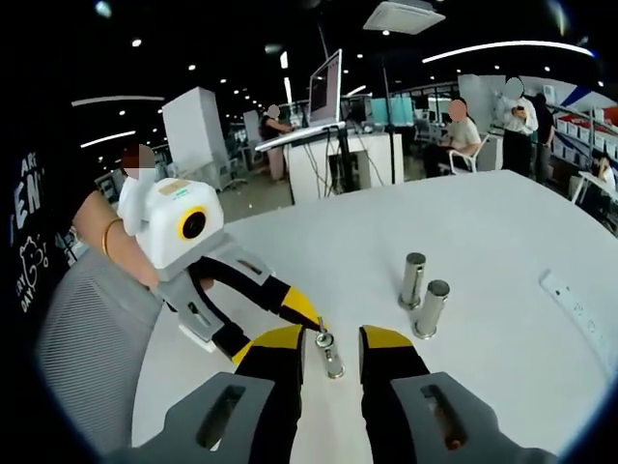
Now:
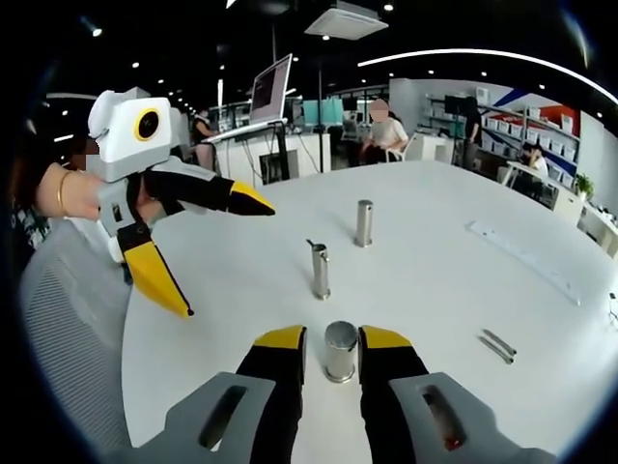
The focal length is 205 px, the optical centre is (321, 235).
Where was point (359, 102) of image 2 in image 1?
[430, 100]
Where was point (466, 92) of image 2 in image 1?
[534, 89]
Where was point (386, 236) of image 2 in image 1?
hidden
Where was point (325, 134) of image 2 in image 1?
[396, 135]
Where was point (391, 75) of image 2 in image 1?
[459, 72]
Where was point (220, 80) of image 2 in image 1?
[286, 78]
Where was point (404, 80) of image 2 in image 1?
[472, 77]
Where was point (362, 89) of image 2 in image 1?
[432, 86]
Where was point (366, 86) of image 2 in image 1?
[436, 83]
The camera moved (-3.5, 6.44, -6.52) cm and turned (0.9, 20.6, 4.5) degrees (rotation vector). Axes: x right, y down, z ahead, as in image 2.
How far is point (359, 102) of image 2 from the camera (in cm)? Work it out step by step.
Match in image 1: (430, 100)
Lens distortion: too large to triangulate
Depth ~ 459.5 cm
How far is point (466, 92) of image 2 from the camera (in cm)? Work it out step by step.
Match in image 1: (534, 89)
Lens distortion: too large to triangulate
Depth ~ 320.9 cm
